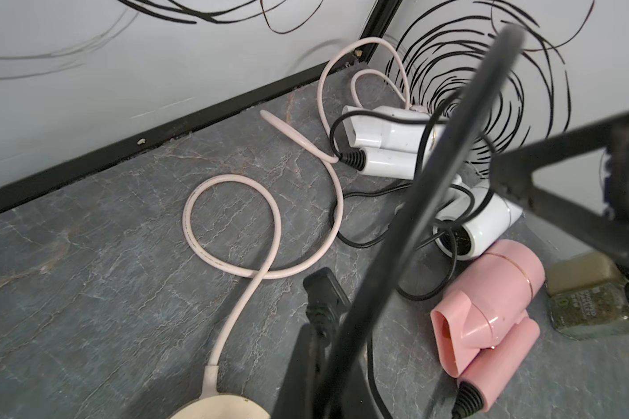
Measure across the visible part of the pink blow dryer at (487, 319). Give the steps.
Physical size: about 16.2 cm
Endpoints: (450, 375), (533, 253)
Size in pixels = sqrt((533 - 450)^2 + (375 - 253)^2) = 148 px
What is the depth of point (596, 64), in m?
0.396
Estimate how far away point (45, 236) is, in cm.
25.1
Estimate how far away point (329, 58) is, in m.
0.548
